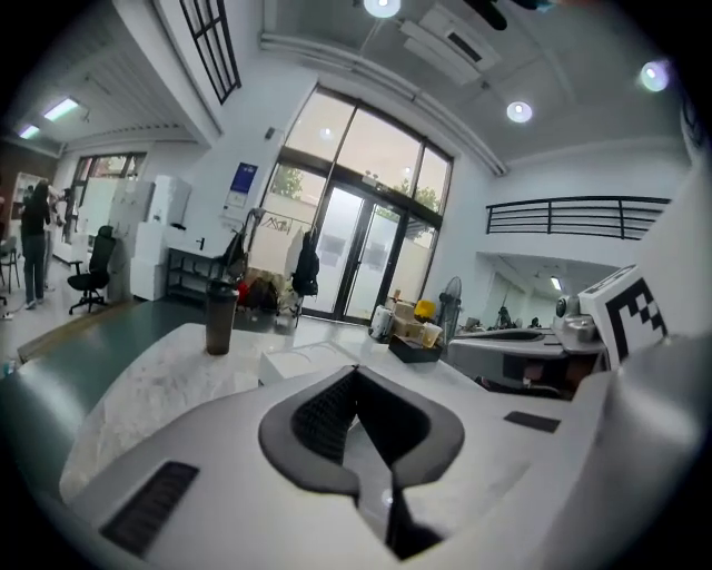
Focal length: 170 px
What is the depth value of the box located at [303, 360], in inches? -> around 16 in
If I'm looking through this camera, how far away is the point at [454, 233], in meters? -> around 3.28 m
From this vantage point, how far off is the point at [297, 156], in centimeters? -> around 233 cm
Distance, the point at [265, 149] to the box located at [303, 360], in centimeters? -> around 296 cm
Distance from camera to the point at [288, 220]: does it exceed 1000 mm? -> yes
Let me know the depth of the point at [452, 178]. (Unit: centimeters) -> around 332 cm
